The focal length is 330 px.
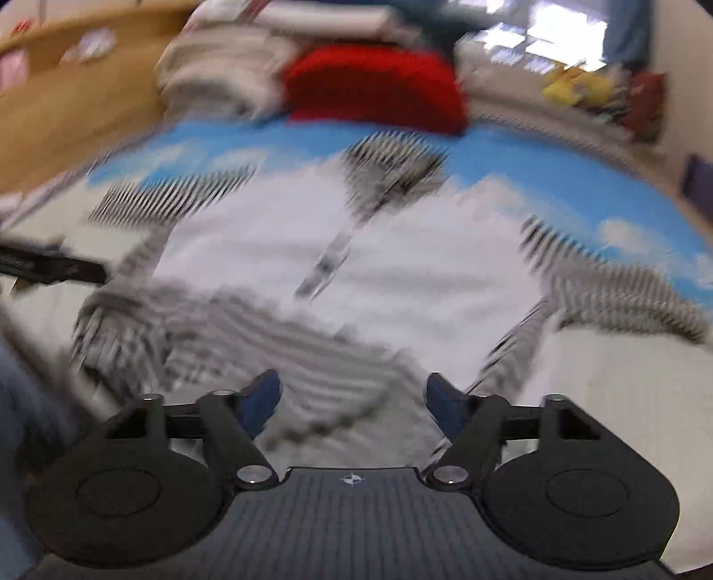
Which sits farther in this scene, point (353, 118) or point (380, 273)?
point (353, 118)

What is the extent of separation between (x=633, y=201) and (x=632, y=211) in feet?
0.369

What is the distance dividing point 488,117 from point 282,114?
840 mm

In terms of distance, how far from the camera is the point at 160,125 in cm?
108.0

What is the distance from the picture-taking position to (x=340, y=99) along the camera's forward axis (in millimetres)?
885

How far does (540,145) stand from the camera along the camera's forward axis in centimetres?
94.9

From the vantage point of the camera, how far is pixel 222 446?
0.065m

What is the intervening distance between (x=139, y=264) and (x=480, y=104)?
4.541 feet

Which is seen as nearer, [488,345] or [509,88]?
[488,345]

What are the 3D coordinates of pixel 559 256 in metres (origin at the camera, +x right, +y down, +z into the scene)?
(0.304, -0.064, 0.428)

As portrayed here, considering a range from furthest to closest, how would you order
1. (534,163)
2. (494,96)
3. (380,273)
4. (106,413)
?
(494,96) > (534,163) > (380,273) > (106,413)

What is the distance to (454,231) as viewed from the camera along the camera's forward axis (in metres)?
0.449

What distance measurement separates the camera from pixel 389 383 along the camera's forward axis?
26.6 cm

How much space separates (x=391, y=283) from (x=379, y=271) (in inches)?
0.89

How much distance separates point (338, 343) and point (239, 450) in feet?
0.786

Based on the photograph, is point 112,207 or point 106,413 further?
point 112,207

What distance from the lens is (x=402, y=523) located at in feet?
0.147

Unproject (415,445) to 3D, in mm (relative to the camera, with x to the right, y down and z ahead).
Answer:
(46, 111, 233)

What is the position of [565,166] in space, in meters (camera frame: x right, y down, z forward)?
(0.643, -0.404, 0.810)

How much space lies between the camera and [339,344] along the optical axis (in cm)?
30.2

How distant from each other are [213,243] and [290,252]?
0.109 meters

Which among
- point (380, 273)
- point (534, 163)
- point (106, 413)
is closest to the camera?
point (106, 413)

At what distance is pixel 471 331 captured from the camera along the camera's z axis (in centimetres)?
32.9
